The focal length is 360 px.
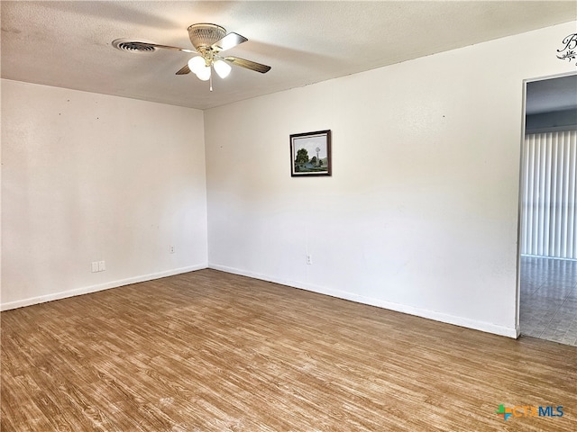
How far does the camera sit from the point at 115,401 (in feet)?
7.25

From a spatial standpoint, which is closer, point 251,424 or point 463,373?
point 251,424

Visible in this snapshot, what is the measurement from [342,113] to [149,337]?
3.05m

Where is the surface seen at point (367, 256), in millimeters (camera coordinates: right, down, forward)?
(878, 446, 3965)

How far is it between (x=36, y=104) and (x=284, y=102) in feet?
9.55

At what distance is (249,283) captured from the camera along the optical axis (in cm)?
491

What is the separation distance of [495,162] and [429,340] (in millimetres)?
1630

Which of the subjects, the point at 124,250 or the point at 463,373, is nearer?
the point at 463,373

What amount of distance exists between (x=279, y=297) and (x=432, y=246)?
1.85 m

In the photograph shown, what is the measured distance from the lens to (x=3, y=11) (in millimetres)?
2354

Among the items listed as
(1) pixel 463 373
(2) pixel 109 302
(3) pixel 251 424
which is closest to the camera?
(3) pixel 251 424

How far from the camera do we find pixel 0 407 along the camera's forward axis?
2.16m

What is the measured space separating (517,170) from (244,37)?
7.95 feet

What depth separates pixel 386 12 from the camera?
8.07 feet

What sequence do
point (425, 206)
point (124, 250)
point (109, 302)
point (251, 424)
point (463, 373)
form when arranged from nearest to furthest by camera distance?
point (251, 424) → point (463, 373) → point (425, 206) → point (109, 302) → point (124, 250)

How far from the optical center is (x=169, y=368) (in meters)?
2.62

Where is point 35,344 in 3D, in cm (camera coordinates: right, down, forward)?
(-217, 110, 305)

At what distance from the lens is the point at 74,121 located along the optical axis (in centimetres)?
441

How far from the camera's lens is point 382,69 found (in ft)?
12.1

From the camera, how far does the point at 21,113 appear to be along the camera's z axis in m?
4.01

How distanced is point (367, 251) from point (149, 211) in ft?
10.4

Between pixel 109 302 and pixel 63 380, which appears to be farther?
pixel 109 302

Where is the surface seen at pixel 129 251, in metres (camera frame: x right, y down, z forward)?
(-2.22, 0.50, 4.97)
